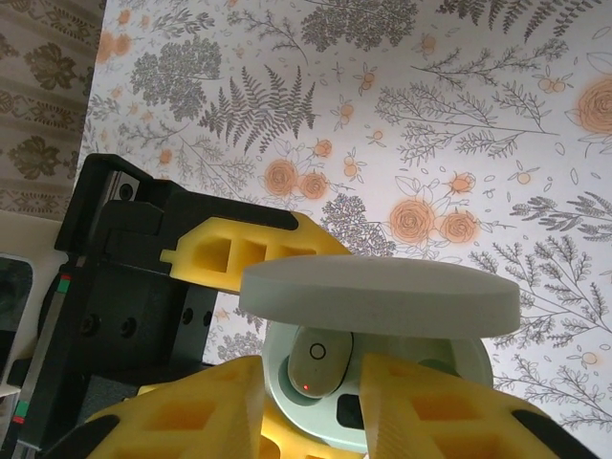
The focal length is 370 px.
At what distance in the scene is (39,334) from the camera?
110 millimetres

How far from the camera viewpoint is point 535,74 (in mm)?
304

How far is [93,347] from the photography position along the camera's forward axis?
108mm

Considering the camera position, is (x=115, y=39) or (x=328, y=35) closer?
(x=328, y=35)

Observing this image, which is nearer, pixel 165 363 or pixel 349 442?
pixel 349 442

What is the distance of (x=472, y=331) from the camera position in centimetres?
6.4

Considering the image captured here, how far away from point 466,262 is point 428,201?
0.207ft

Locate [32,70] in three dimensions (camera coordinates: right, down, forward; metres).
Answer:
(-0.408, -0.235, 0.547)

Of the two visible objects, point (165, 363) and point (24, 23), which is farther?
point (24, 23)

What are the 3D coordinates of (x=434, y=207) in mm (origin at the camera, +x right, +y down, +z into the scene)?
(114, -19, 338)

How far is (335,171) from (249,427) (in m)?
0.323

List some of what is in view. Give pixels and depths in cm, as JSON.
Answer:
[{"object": "pale-green round plastic charging case", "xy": [325, 427], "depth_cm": 9.5}, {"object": "small white oval plastic earbud", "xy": [316, 361], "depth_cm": 9.3}, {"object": "floral-print table covering", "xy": [496, 115], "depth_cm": 31.7}, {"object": "flat disc lid", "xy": [378, 296], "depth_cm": 6.4}]

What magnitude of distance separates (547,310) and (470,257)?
0.070m

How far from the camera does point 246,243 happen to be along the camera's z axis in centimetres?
10.9

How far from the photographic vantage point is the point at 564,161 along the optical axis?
0.295 meters

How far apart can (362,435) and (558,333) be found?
0.277 meters

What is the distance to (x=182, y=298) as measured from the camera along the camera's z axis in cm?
14.3

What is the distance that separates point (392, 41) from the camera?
356 millimetres
